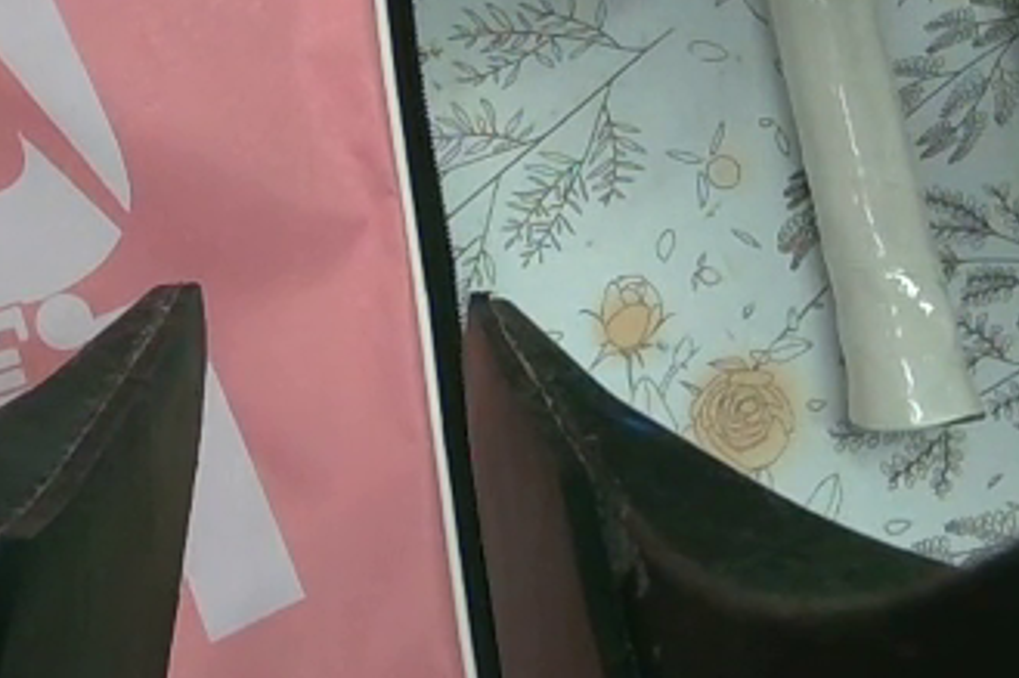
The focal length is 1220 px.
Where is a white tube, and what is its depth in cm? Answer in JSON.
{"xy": [909, 382], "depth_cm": 29.3}
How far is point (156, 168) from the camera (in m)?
0.287
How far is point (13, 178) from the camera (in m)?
0.281
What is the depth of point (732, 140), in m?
0.327
